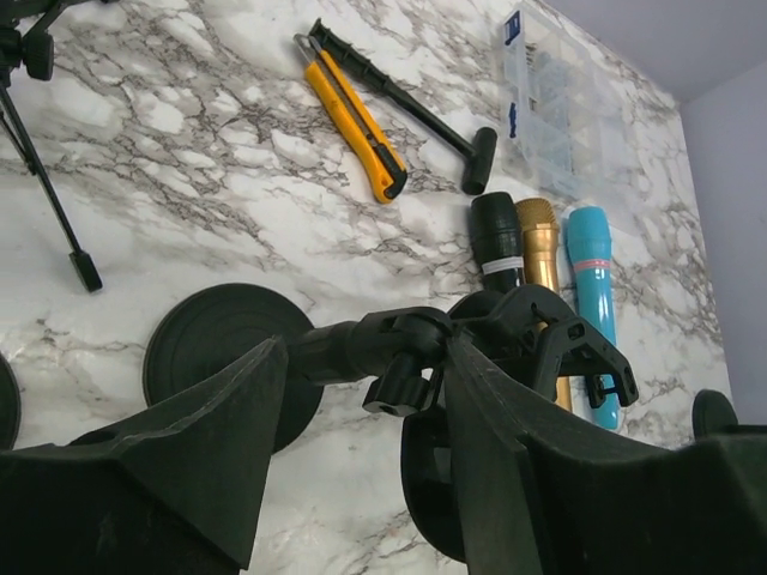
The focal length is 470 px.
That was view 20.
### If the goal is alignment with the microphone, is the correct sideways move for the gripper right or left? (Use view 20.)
right

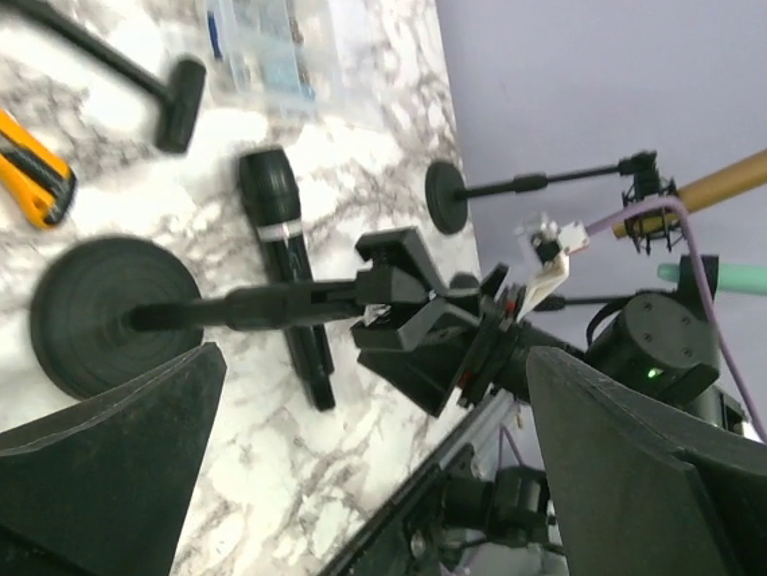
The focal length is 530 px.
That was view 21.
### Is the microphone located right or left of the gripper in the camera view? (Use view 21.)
left

